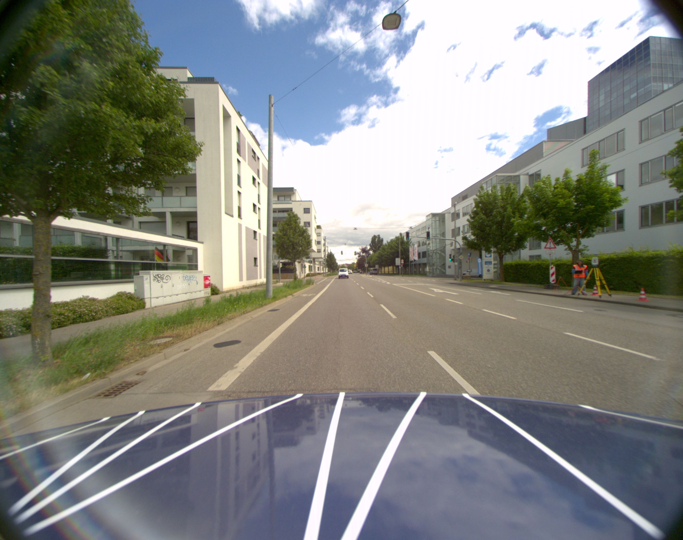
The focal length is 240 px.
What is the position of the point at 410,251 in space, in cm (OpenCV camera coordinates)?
(1958, -608, 6987)

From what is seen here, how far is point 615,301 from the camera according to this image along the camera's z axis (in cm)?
1035

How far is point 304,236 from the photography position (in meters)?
23.2

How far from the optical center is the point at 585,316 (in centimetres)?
777

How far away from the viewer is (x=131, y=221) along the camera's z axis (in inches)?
181

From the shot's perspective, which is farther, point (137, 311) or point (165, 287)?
point (165, 287)

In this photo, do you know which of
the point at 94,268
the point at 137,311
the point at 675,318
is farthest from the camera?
the point at 94,268

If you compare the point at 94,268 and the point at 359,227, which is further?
the point at 359,227

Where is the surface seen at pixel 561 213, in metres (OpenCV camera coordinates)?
(14.23, -3.86, 15.58)

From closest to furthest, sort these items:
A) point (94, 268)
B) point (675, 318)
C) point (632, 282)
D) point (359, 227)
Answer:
point (675, 318), point (94, 268), point (632, 282), point (359, 227)

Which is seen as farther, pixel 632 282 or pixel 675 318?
pixel 632 282

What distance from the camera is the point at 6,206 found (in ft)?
11.0

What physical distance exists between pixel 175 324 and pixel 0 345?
3652 millimetres

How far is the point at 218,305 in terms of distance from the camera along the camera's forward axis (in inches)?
409

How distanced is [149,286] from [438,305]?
1262 centimetres

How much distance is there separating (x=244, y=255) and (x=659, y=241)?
35.0m

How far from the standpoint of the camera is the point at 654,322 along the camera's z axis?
696 centimetres

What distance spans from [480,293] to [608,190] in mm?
9904

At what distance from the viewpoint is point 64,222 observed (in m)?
3.90

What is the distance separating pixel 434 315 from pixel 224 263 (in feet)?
52.4

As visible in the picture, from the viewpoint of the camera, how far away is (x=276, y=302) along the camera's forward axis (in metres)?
12.2

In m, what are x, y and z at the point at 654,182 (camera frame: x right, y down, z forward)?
(25.69, -7.45, 19.74)

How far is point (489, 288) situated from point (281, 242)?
1775cm
